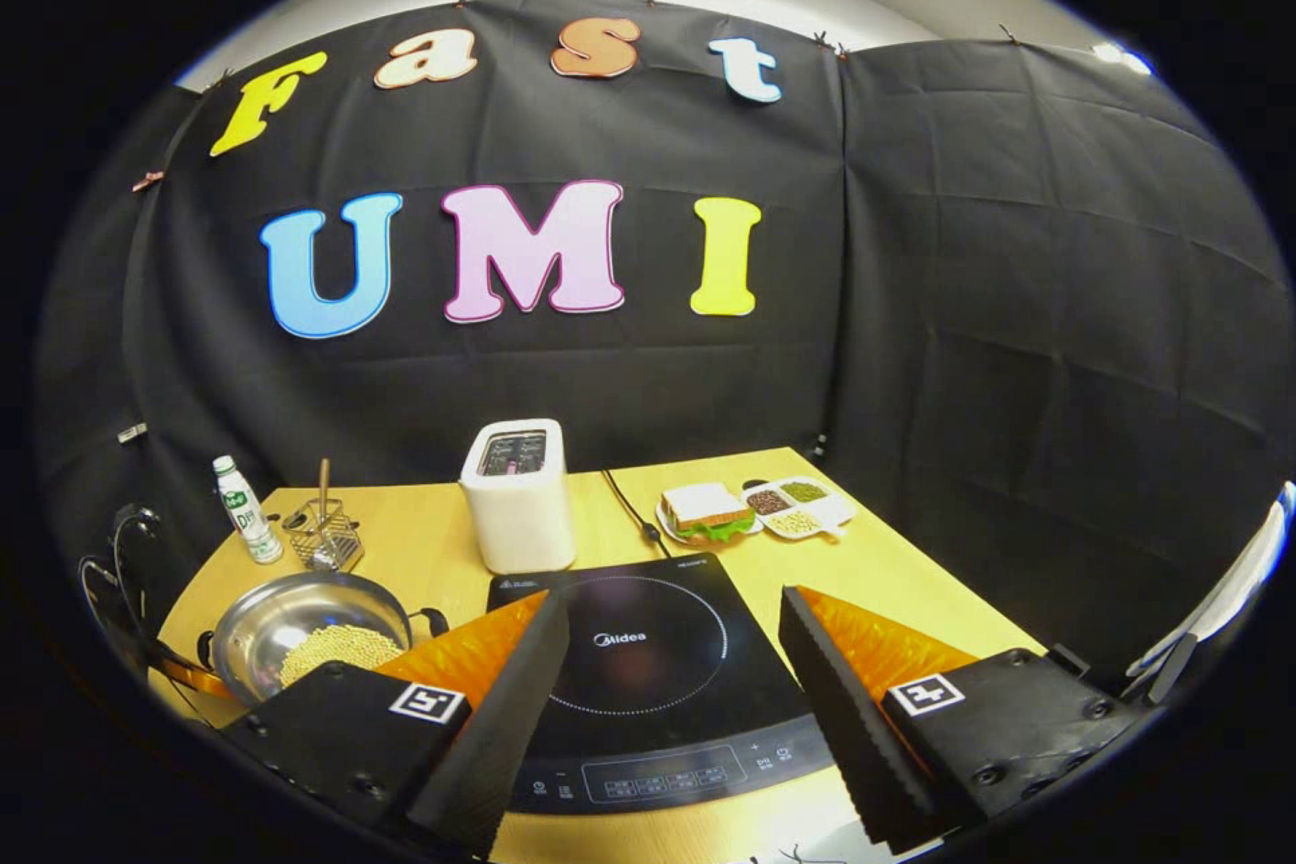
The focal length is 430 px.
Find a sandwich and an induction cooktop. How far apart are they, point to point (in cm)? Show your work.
Sandwich: pixel (710, 514), depth ≈ 56.3 cm
Induction cooktop: pixel (674, 726), depth ≈ 24.1 cm
Difference in the image plane ≈ 12.4 cm
Depth difference = 56.3 − 24.1 = 32.2 cm
Straight-line distance = √(difference in the image plane² + depth difference²) = √(12.4² + 32.2²) = 34.5 cm
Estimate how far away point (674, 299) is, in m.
0.892
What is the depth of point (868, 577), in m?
0.464
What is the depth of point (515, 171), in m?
0.695
